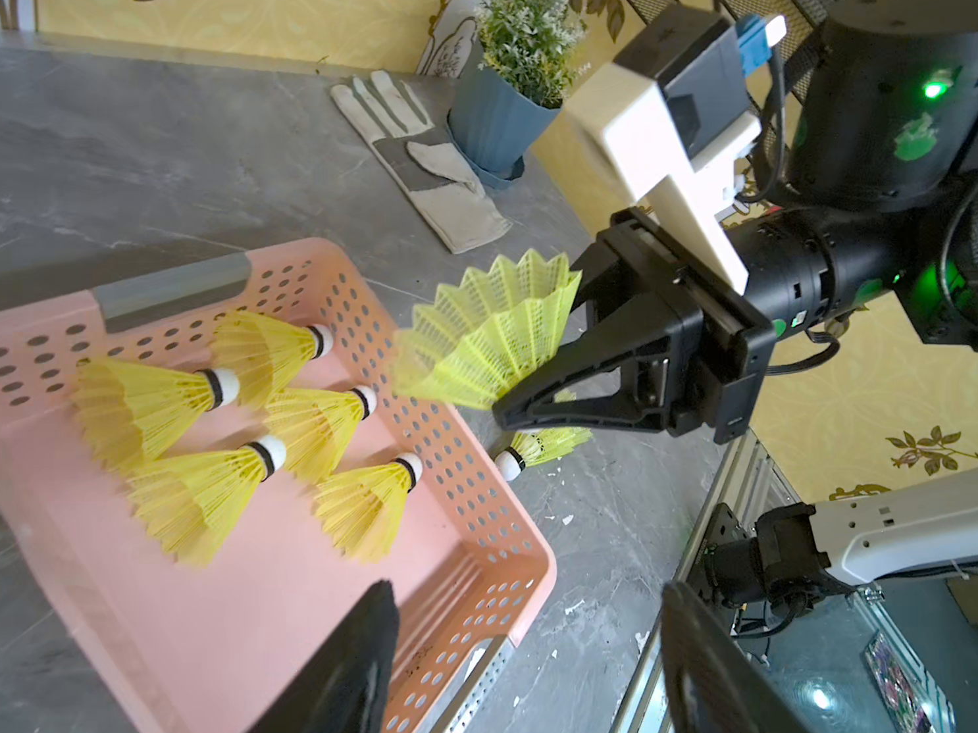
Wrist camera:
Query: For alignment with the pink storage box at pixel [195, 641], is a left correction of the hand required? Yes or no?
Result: Yes.
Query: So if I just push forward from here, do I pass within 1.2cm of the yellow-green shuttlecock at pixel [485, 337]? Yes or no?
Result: No.
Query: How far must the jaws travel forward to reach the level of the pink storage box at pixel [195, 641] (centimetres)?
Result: Approximately 9.4cm.
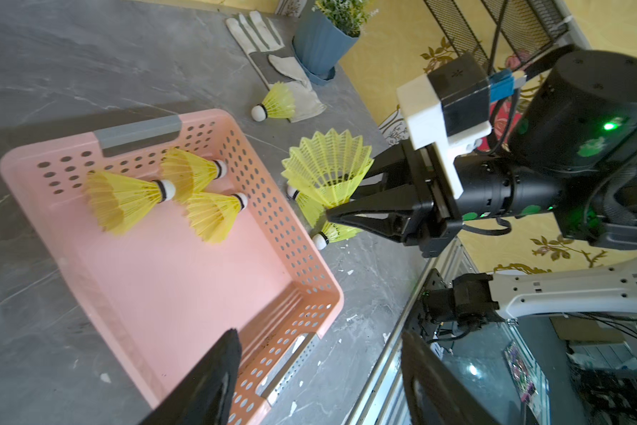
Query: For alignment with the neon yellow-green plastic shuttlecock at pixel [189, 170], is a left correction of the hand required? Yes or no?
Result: Yes.
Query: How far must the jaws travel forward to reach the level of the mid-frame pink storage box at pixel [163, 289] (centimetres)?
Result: Approximately 14.5cm.
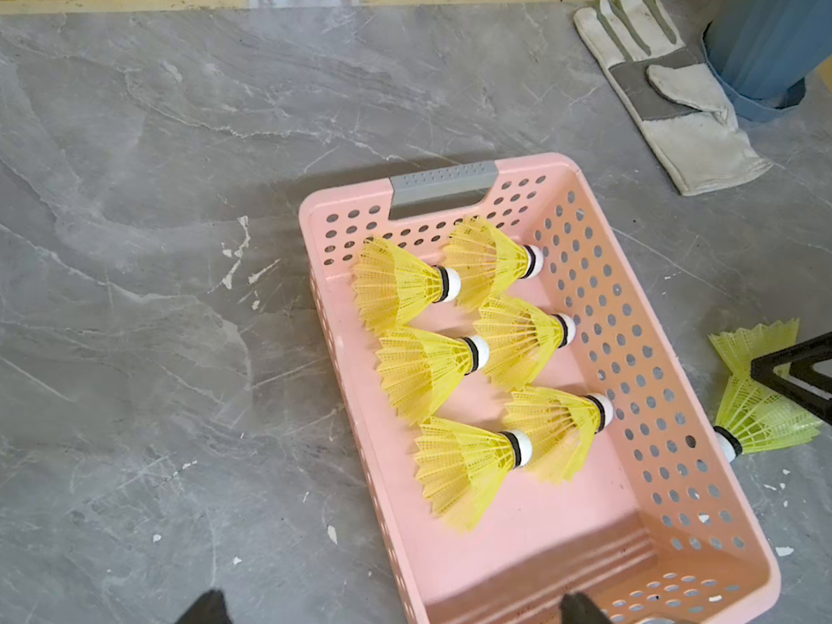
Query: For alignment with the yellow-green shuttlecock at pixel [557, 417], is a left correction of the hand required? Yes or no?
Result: No.
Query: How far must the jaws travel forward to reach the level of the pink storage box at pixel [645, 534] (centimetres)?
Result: Approximately 19.0cm.
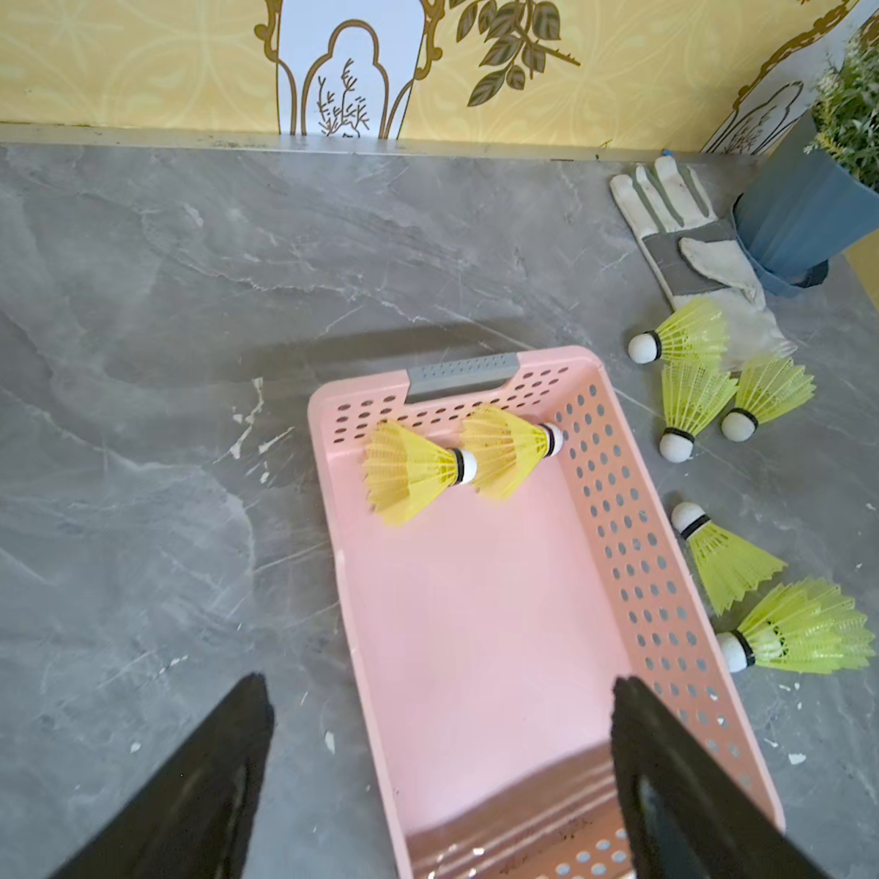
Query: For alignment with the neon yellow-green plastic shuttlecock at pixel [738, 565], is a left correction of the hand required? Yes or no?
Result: No.
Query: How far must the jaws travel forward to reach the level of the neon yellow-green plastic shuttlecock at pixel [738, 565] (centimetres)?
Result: Approximately 22.8cm.
